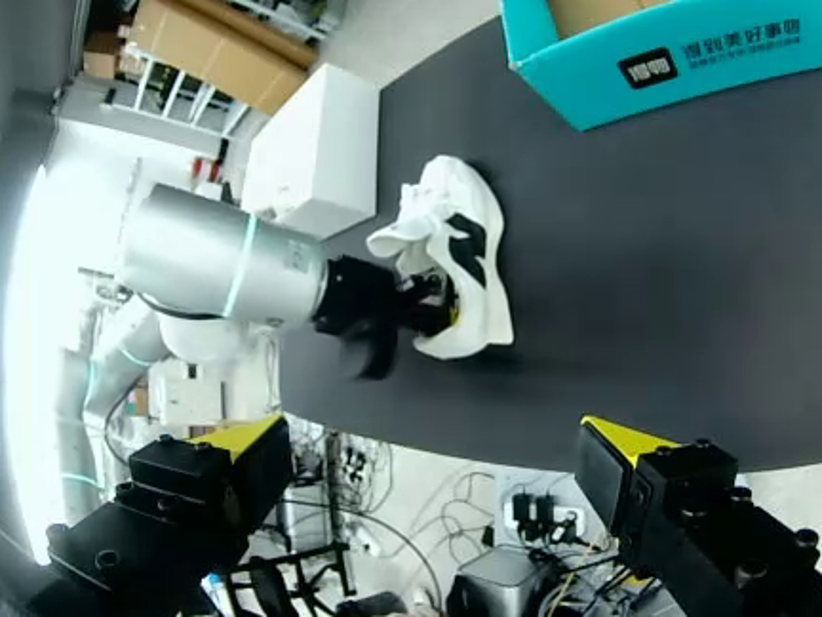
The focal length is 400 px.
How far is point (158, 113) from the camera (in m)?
4.06
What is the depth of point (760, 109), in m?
0.30
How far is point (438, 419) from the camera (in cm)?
56.7
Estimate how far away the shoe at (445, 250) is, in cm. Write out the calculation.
True span ≈ 22.8 cm
Opposite edges: (413, 185), (491, 344)
Span in the image = √((491 - 413)² + (344 - 185)²) = 177 px
Depth = focal length · true span / span in the image = 400 · 22.8 / 177 = 51.5 cm
